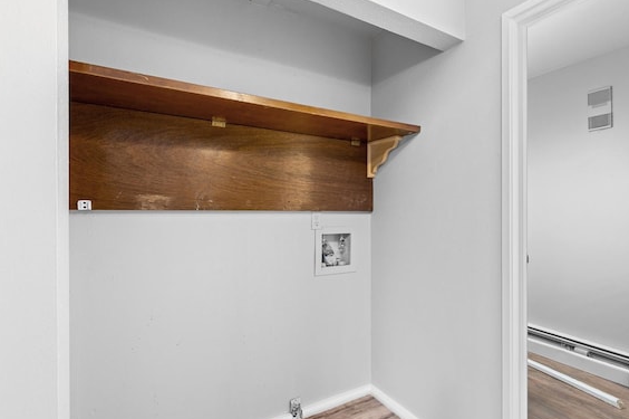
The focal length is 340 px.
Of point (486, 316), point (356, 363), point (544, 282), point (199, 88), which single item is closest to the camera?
point (199, 88)

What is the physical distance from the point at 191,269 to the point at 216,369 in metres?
0.52

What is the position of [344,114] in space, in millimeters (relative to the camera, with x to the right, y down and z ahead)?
(138, -436, 1537)

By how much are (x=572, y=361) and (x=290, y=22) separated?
110 inches

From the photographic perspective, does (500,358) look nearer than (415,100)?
Yes

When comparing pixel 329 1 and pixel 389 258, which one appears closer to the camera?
pixel 329 1

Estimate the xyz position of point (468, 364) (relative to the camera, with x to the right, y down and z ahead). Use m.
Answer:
(0.72, 0.72, 1.55)

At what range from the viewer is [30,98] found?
25.4 inches

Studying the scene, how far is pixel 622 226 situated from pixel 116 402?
2957 millimetres

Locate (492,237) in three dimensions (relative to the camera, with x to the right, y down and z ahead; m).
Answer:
(0.77, 0.12, 1.42)

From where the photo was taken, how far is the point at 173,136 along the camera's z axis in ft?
5.12

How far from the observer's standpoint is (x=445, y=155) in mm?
1649

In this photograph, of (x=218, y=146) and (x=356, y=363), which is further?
(x=356, y=363)

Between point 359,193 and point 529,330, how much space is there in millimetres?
1756

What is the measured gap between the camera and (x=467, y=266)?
1536 millimetres

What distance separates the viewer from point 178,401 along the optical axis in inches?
63.7

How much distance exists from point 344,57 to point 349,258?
1.24m

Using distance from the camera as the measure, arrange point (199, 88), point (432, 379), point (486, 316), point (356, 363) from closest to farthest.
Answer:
point (199, 88) → point (486, 316) → point (432, 379) → point (356, 363)

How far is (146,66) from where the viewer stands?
1.54 metres

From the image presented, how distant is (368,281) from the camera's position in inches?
85.5

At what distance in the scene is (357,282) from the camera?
2.13 metres

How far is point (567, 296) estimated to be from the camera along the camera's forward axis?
235 centimetres

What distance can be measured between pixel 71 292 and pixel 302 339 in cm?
114
